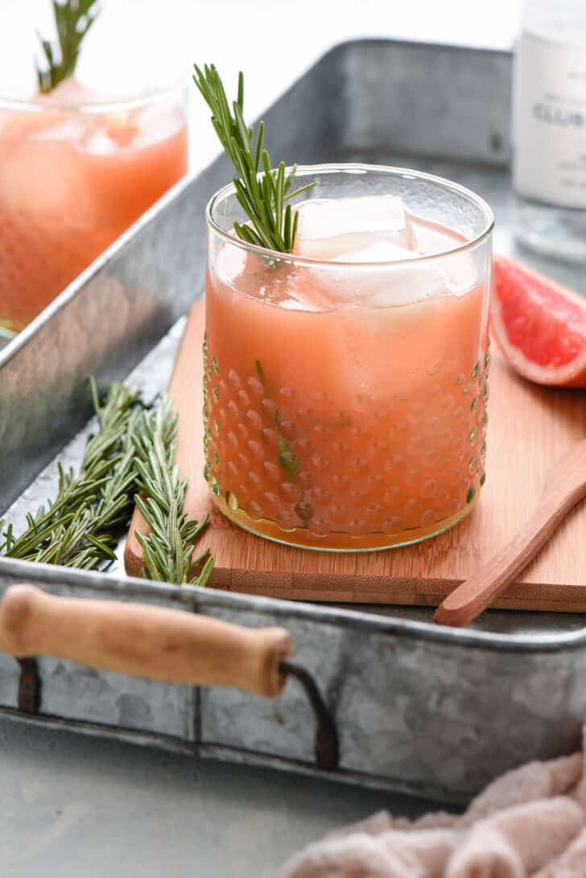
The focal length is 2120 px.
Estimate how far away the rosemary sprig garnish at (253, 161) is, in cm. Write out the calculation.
Edge pixels: (239, 72), (289, 254)
True size ≈ 5.6 cm
Size in pixels = sqrt((289 - 239)^2 + (254 - 72)^2) = 189 px
Distance from the camera = focal length * true size / size in pixels = 2120 * 5.6 / 189 = 62.8 cm
